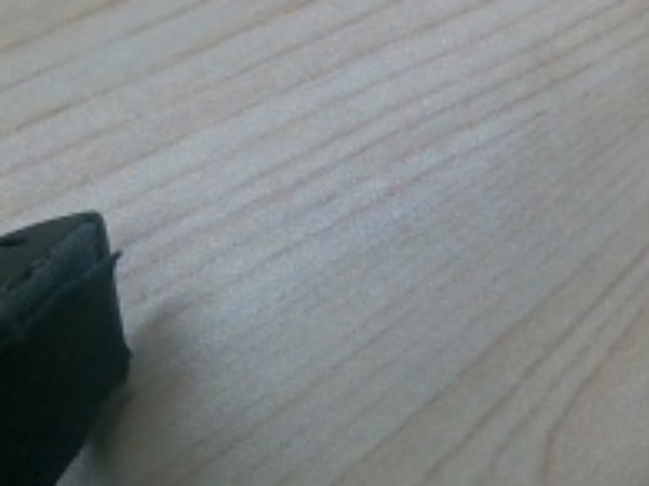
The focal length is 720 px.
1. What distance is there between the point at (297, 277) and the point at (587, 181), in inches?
1.7 inches
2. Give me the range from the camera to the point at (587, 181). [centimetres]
10.0 centimetres
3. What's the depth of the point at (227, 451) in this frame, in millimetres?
92 millimetres
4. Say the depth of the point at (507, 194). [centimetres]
10.1 centimetres
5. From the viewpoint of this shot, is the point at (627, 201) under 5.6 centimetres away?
no
